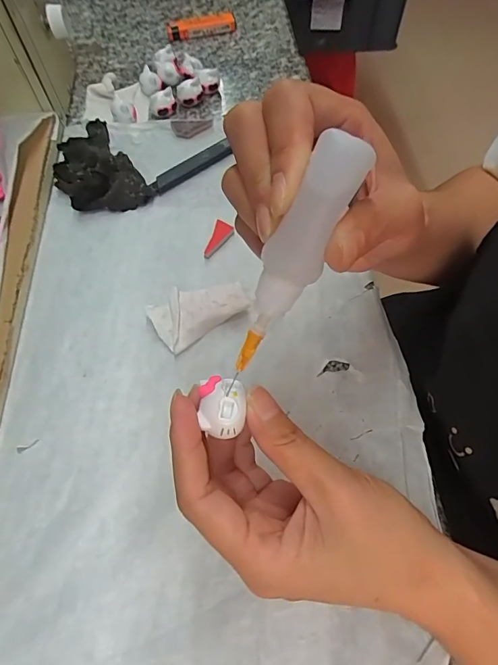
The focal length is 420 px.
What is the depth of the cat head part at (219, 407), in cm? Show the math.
Opposite edges: (217, 375), (217, 439)
Actual span: about 2.6 cm
Apparent span = 439 - 375 = 64 px
Distance = focal length * actual span / apparent span = 420 * 2.6 / 64 = 17.1 cm
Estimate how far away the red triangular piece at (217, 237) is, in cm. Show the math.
Opposite edges: (223, 221), (208, 259)
Actual span: about 3.2 cm
Apparent span = sqrt((223 - 208)^2 + (259 - 221)^2) = 41 px
Distance = focal length * actual span / apparent span = 420 * 3.2 / 41 = 32.8 cm
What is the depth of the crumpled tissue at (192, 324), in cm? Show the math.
Opposite edges: (158, 337), (239, 283)
Actual span: about 6.7 cm
Apparent span = sqrt((239 - 158)^2 + (337 - 283)^2) = 97 px
Distance = focal length * actual span / apparent span = 420 * 6.7 / 97 = 29.0 cm
